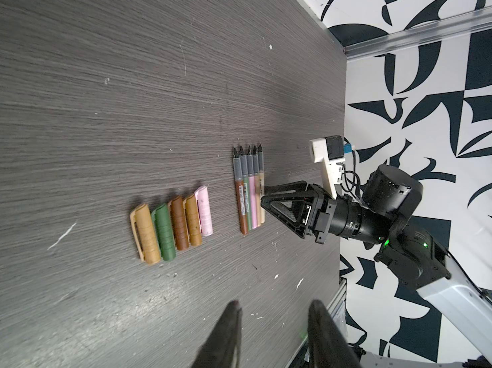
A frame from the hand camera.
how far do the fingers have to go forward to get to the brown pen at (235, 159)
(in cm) 24.1 cm
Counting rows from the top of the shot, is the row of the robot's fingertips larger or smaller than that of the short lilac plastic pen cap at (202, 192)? larger
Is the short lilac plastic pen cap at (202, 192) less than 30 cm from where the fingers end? yep
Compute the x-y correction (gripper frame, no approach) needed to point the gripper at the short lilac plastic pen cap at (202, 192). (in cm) left: 8.3 cm, then down: 3.9 cm
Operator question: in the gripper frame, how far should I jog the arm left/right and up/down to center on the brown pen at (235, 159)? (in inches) left: 2.0 in, then down: 0.8 in
